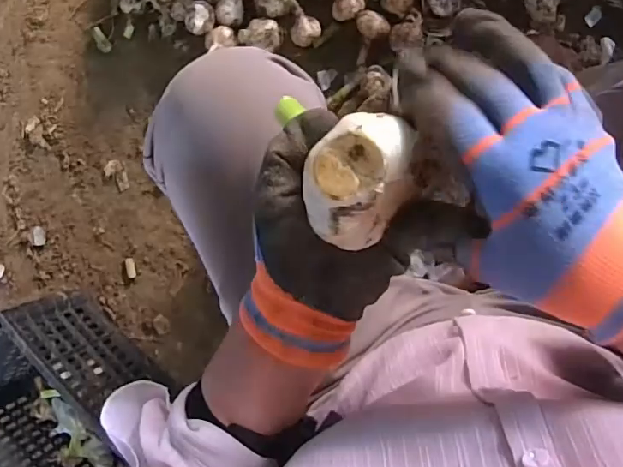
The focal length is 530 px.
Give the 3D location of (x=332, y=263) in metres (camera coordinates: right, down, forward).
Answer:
(0.011, 0.015, 0.268)

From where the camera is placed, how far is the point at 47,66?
2.766 ft

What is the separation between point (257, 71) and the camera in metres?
0.33

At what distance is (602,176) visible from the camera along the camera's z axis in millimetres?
192

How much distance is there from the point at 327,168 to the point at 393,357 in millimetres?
181

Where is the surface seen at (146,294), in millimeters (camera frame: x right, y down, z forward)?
(-275, 106, 847)

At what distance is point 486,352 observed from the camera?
31.4 centimetres

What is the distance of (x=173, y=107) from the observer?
341mm

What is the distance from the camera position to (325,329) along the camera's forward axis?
28.0 cm

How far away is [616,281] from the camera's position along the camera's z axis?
18.9 centimetres

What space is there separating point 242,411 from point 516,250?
183 millimetres

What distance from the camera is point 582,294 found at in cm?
19.4

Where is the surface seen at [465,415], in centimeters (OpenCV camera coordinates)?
(7.5, 9.0, 24.1)

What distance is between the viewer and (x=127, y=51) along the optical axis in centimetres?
80.4
